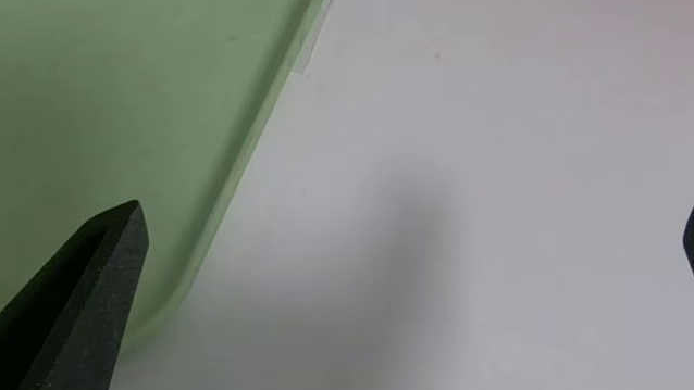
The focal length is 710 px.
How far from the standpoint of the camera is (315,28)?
0.22 metres

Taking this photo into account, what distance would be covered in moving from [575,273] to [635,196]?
0.04 meters

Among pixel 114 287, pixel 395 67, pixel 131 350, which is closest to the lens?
pixel 114 287

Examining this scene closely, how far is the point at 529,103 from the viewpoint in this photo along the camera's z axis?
23.8cm

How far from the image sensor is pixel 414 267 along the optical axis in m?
0.20

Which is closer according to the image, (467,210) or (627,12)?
(467,210)

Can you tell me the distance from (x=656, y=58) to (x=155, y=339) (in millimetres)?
203

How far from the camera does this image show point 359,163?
0.21 metres

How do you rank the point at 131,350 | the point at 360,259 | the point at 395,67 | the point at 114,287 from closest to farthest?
the point at 114,287, the point at 131,350, the point at 360,259, the point at 395,67

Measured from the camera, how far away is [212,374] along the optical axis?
17.8cm

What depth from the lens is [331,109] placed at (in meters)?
0.21

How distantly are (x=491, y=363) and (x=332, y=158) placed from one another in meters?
0.08

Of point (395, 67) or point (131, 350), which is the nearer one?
point (131, 350)

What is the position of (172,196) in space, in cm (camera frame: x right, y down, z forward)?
(-4.6, 0.1, 18.9)

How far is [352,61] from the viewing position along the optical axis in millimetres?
223

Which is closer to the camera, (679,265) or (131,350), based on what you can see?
(131,350)

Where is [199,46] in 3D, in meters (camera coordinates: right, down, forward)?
(-0.042, -0.042, 0.207)

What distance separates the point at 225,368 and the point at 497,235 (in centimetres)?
9.2

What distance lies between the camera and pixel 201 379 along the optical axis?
0.18 meters

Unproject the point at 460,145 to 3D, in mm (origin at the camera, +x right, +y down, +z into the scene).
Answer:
(36, -15, 224)

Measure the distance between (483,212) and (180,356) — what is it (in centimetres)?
10.1

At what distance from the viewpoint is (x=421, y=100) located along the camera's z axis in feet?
0.74

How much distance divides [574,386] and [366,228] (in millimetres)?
79
